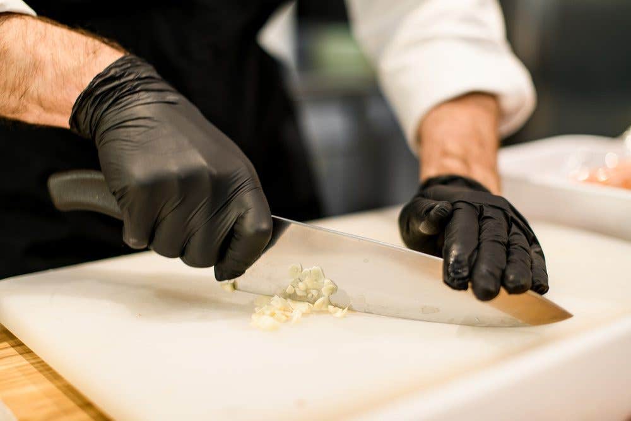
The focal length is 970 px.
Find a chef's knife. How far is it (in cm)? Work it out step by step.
Location: (347, 268)
Edge pixels: (48, 185), (566, 317)
Size in the image = sqrt((566 - 48)**2 + (317 - 185)**2) = 535 px
Physical size ~ 35.1 cm
Distance = focal length * physical size / size in the image = 970 * 35.1 / 535 = 63.6 cm
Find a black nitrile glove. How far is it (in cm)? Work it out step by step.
Location: (172, 171)
Edge pixels: (96, 76), (248, 266)
Size in the image = sqrt((248 - 96)**2 + (266 - 76)**2) = 243 px
Physical size ~ 15.5 cm
Distance = focal length * physical size / size in the image = 970 * 15.5 / 243 = 61.9 cm
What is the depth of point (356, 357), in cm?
58.5
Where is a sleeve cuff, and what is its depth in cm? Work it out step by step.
Location: (454, 80)
Edge pixels: (380, 77), (531, 83)
Size in the image = sqrt((531 - 380)**2 + (83 - 77)**2) = 151 px
Physical size ~ 14.0 cm
Distance = focal length * physical size / size in the image = 970 * 14.0 / 151 = 89.9 cm
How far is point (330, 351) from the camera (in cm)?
59.3
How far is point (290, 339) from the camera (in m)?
0.607
